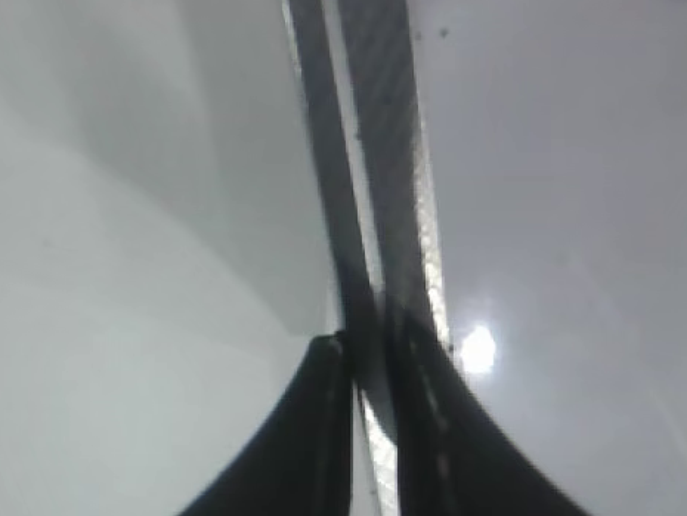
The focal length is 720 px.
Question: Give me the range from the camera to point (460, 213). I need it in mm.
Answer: About 139 millimetres.

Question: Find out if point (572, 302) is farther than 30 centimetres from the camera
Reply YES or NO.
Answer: NO.

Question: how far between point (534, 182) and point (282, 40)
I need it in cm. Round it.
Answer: About 5 centimetres.

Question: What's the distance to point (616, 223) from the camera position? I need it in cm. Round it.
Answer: About 14 centimetres.

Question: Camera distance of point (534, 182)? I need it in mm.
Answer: About 136 millimetres.

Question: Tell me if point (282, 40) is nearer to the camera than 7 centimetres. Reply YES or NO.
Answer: NO.

